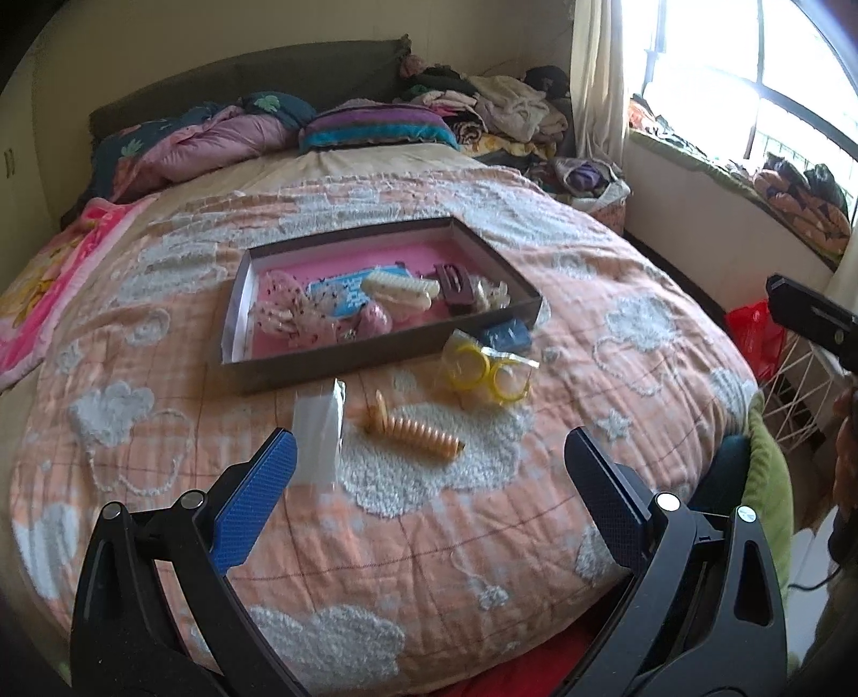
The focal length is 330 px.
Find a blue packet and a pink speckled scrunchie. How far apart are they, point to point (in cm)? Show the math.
Blue packet: pixel (506, 334), depth: about 29.6 cm
Pink speckled scrunchie: pixel (285, 310), depth: about 29.8 cm
Difference across the image: about 21.1 cm
Depth difference = 29.8 - 29.6 = 0.2 cm
Straight-line distance = sqrt(difference across the image^2 + depth difference^2) = sqrt(21.1^2 + 0.2^2) = 21.1 cm
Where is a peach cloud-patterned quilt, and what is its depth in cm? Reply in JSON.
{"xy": [375, 535], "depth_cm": 18.9}
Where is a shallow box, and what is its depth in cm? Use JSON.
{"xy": [375, 351], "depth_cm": 27.3}
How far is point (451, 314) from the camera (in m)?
0.334
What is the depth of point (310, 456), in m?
0.212
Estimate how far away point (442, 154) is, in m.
0.990
